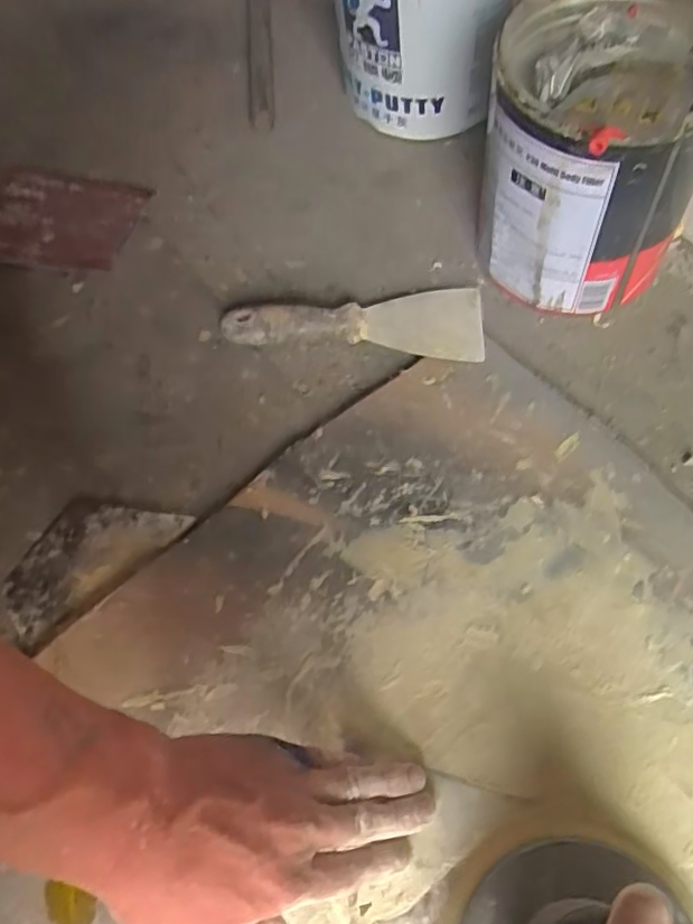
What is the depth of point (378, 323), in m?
0.50
